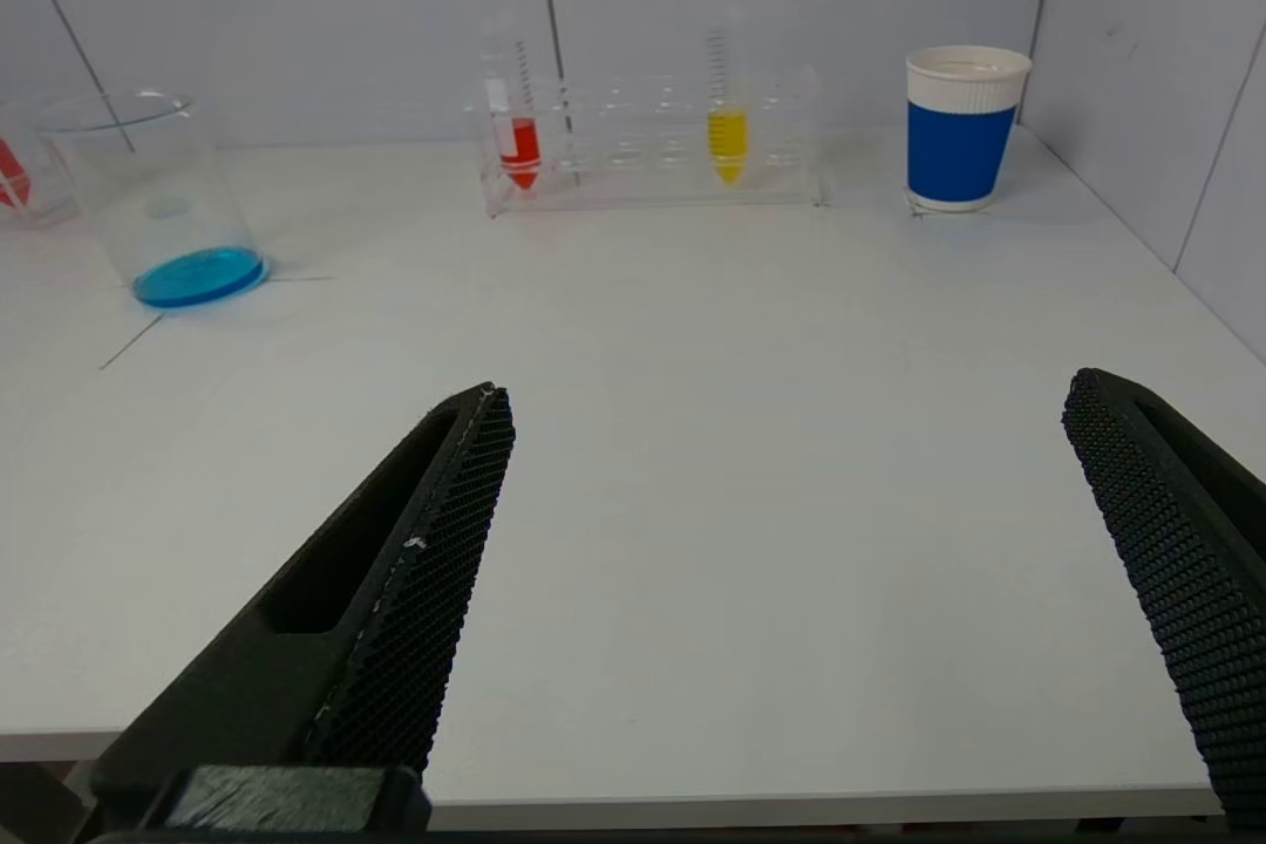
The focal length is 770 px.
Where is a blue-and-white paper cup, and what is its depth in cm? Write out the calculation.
Pixel: (966, 80)
Edges: (909, 128), (1009, 128)
Size in pixels = 1009 - 909 = 100 px
Actual size ≈ 6.3 cm
Distance from the camera = focal length · actual size / size in pixels = 770 · 6.3 / 100 = 48.5 cm
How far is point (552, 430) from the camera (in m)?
0.35
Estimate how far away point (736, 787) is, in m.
0.22
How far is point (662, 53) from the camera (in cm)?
63.6
